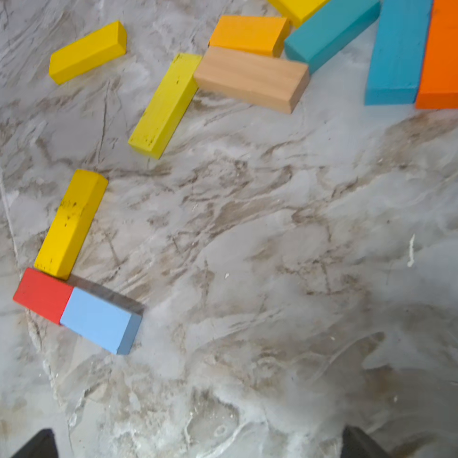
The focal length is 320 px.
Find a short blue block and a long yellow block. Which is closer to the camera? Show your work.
Short blue block: pixel (350, 12), depth ~ 22.1 cm
Long yellow block: pixel (70, 226), depth ~ 26.9 cm
Depths: 22.1 < 26.9
Answer: short blue block
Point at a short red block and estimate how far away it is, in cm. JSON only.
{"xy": [42, 293], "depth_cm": 25.9}
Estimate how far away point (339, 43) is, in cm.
22.8
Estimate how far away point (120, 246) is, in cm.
26.1
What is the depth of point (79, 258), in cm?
27.5
